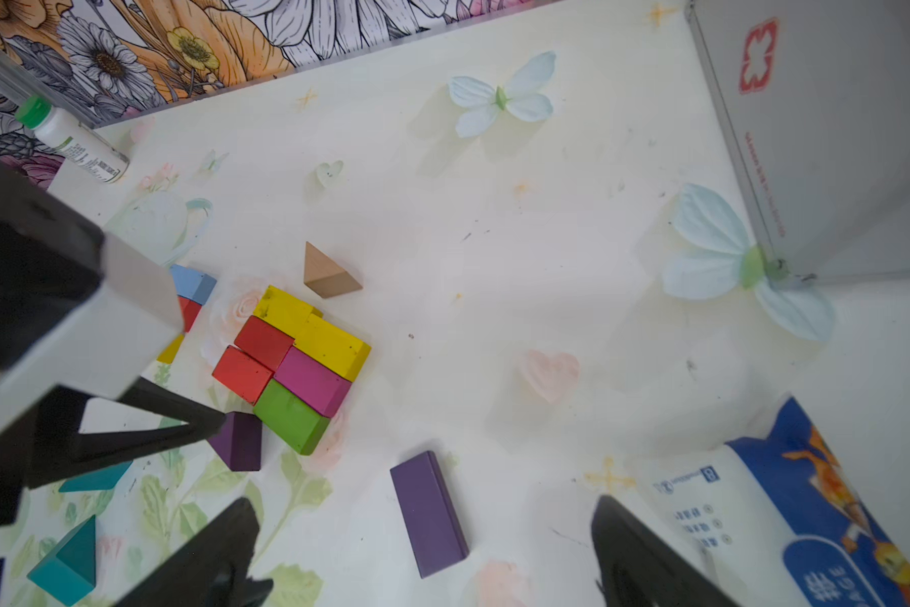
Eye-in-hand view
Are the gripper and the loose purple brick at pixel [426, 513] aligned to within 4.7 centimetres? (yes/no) No.
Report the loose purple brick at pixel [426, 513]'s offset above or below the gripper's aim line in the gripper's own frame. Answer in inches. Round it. 4 down
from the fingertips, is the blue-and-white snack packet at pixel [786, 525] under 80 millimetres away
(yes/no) No.
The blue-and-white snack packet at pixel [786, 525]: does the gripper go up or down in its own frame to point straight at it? down
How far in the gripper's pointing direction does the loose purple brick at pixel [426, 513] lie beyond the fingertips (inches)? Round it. 3
